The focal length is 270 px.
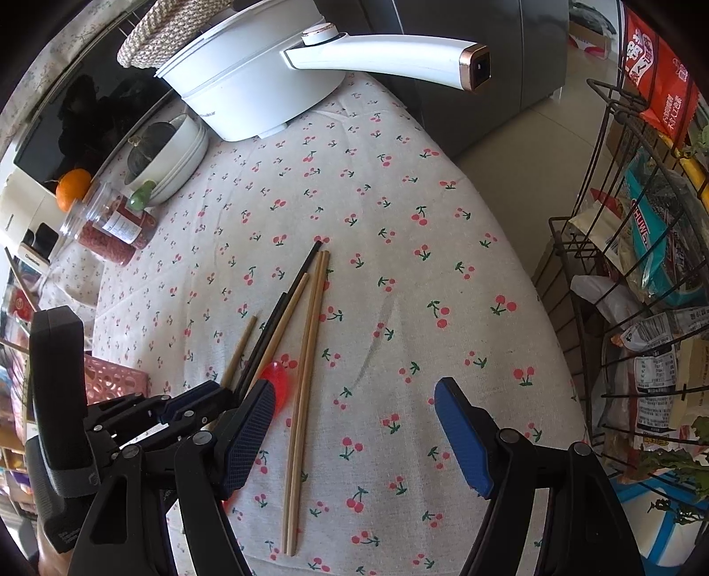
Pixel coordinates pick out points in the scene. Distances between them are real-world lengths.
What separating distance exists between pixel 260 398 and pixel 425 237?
148 mm

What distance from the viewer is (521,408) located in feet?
0.419

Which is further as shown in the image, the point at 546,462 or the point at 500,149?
the point at 500,149

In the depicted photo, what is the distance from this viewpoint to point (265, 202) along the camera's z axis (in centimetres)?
25.0

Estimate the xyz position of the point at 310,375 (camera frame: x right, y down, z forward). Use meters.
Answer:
(-0.030, 0.043, 0.176)

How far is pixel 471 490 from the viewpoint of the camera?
0.394 feet

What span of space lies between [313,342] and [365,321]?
0.038 m

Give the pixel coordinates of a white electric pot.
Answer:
(253, 75)

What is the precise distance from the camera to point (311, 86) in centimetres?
24.2

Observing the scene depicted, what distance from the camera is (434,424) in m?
0.143

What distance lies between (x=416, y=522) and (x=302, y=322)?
154 mm

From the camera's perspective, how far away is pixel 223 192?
282 mm

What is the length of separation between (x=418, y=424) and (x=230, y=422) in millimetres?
105

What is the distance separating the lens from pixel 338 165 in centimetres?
23.4

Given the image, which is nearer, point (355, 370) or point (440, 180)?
point (355, 370)

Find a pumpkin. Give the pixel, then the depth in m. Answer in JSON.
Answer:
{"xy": [153, 140], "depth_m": 0.261}

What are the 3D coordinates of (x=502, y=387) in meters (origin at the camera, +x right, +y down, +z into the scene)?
(0.083, 0.043, 0.135)

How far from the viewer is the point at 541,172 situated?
1.588ft

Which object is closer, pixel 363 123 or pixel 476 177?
pixel 363 123
